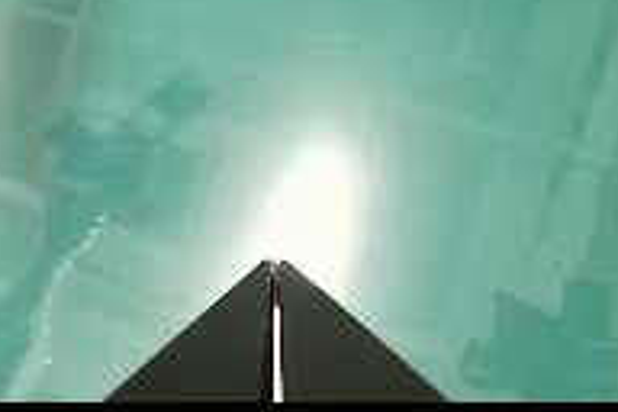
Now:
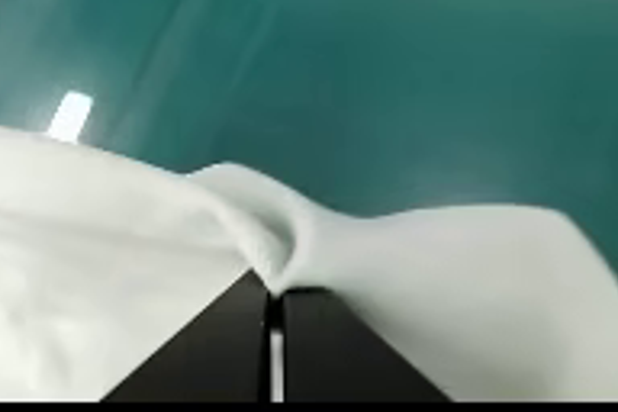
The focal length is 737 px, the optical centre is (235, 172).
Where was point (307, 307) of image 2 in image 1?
on the gripper
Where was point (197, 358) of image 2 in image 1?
on the gripper
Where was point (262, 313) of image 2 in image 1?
on the gripper
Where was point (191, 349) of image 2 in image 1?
on the gripper
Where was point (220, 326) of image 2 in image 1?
on the gripper
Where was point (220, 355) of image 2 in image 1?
on the gripper
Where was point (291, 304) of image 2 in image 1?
on the gripper
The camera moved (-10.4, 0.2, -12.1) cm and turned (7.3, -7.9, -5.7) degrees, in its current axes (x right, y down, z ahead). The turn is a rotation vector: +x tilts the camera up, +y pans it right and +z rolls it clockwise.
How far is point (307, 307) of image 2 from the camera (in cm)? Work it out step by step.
Match in image 1: it moves with the camera, so can't triangulate
Depth by eye ~ 13.9 cm
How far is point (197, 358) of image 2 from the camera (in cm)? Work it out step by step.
Match in image 1: it moves with the camera, so can't triangulate
Depth by eye ~ 11.5 cm
